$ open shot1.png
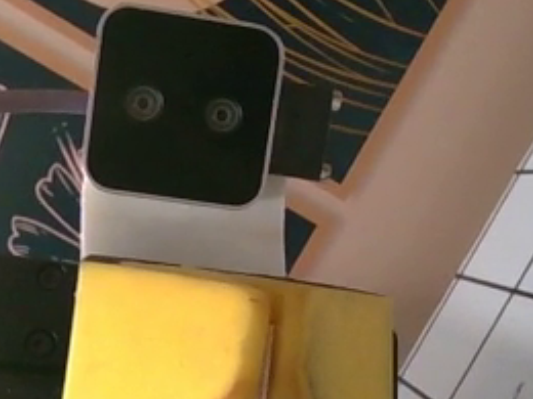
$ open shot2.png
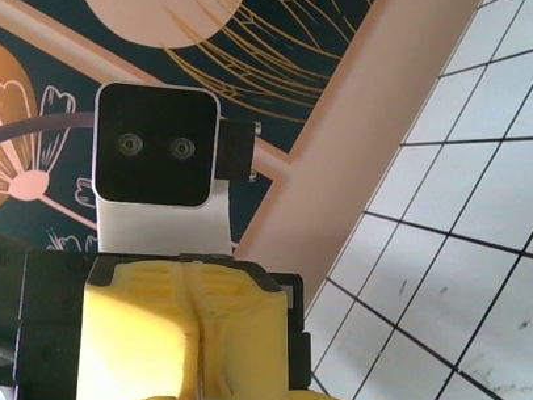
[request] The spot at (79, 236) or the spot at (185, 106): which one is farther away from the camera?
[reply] the spot at (79, 236)
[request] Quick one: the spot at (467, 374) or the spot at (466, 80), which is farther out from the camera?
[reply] the spot at (466, 80)
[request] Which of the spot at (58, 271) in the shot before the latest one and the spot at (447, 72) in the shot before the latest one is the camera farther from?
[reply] the spot at (447, 72) in the shot before the latest one
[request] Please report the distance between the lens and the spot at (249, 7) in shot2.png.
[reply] ~72.8 cm
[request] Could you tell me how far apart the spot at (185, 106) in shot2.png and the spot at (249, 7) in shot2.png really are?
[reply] ~59.8 cm
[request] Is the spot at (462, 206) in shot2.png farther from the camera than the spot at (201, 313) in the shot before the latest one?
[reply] yes
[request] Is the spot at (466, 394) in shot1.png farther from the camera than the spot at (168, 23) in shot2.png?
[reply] no
